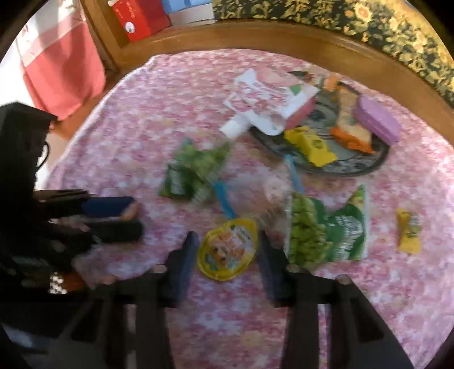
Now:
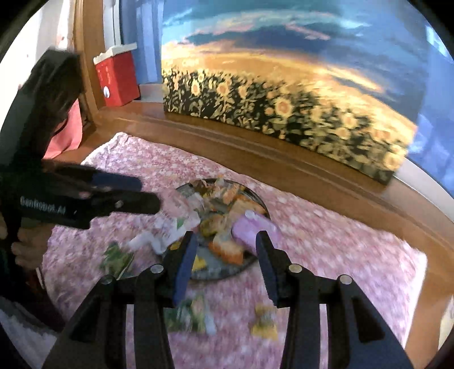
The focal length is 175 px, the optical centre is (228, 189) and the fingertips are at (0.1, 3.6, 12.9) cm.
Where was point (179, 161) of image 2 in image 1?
[250, 59]
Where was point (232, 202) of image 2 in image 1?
[336, 91]
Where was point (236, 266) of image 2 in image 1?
[371, 157]
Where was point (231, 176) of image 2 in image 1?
[319, 71]
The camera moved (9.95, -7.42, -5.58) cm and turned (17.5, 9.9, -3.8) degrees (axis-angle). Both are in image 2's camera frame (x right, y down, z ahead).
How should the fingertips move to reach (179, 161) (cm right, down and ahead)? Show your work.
Match in image 1: (250, 59)
Lens distortion: too large to triangulate
Depth by eye ≈ 33.2 cm
Right of the camera ≈ -9.6 cm
Down from the camera ≈ -5.6 cm
Offset = (right, down, depth) - fingertips = (-9.6, -5.6, 33.2) - (0.1, 3.6, 12.9) = (-9.7, -9.2, 20.3) cm
Would closing now pinch that exact spot? no
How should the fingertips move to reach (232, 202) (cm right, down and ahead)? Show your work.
Match in image 1: (336, 91)
Lens distortion: too large to triangulate
Depth by eye ≈ 25.9 cm
Right of the camera = (x - centre x) × depth / focal length = (232 - 228) × 25.9 / 175 = 0.6 cm
Down from the camera = (y - centre y) × depth / focal length = (202 - 189) × 25.9 / 175 = 1.9 cm
Offset = (right, down, depth) - fingertips = (0.6, 1.9, 25.9) - (0.1, 3.6, 12.9) = (0.5, -1.7, 13.0) cm
Would closing now pinch that exact spot? no
